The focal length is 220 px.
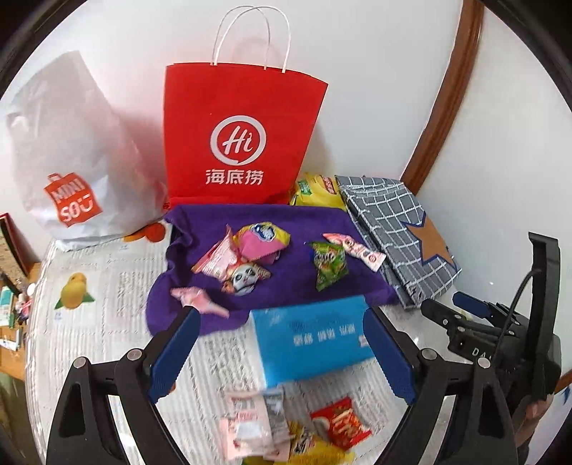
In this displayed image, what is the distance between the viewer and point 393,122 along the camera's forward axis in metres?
0.476

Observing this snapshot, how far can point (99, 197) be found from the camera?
0.226 meters

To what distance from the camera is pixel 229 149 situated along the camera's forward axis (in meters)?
0.304

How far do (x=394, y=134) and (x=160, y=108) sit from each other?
0.587 metres

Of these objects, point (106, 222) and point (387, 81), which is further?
point (387, 81)

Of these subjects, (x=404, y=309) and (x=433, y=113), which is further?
(x=433, y=113)

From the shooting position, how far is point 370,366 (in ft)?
0.882

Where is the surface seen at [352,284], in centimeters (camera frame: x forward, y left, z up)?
(36.1, -12.0, -6.1)

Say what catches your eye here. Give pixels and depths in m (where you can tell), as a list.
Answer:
- red paper bag (239,135): 0.292 m
- panda packet (246,279): 0.281 m
- pink-and-yellow packet (263,237): 0.301 m
- pink-white packet (358,248): 0.367 m
- white plastic bag (68,154)
- purple cloth (286,286): 0.330 m

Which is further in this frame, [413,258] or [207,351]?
[413,258]

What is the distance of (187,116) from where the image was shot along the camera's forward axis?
24.1cm

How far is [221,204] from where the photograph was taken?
37.2 centimetres

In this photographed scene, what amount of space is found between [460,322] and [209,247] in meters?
0.346

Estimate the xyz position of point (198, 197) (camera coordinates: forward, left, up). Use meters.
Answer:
(0.354, 0.145, 0.089)

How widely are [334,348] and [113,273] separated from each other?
0.331 meters

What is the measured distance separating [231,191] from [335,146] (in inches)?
11.81

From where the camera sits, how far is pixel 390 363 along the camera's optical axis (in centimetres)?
7.5

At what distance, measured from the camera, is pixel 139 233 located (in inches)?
13.01
